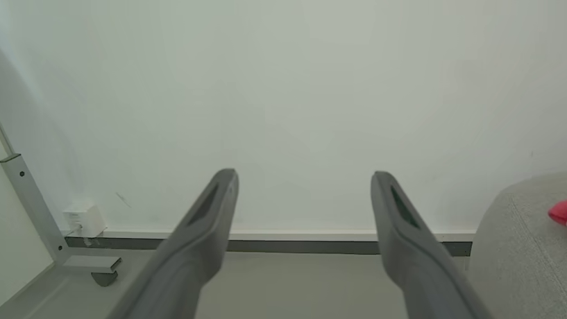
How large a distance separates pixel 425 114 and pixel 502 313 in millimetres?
404

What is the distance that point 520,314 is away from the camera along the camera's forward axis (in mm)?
310

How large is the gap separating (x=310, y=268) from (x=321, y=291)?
0.085 meters

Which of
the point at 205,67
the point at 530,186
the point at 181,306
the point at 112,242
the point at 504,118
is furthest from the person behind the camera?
the point at 112,242

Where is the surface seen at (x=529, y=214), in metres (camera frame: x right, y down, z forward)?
(0.283, 0.064, 0.368)

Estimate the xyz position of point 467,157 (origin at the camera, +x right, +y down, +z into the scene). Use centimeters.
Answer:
(37.3, -0.4, 66.4)

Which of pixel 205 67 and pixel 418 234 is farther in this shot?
pixel 205 67

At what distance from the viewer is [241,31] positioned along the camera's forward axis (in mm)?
687

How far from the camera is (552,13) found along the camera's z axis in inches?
20.38

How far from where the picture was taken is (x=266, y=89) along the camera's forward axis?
72.6 cm

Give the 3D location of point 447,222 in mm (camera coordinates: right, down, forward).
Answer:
(368, 143, 741)

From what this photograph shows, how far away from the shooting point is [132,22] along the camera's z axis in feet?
2.453

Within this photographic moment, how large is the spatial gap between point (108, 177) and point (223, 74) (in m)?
0.485

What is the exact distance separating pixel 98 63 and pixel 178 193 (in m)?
0.365

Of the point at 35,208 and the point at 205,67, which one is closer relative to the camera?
the point at 205,67

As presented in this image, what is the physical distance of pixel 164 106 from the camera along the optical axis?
2.684 feet

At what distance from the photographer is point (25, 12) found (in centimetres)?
81.4

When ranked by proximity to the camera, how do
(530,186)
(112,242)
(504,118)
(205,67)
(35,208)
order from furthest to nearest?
(112,242), (35,208), (205,67), (504,118), (530,186)

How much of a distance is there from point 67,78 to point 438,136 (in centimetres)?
88.0

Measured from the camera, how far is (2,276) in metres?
0.806

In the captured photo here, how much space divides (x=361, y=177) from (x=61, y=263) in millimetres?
824

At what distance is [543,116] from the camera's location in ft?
1.930
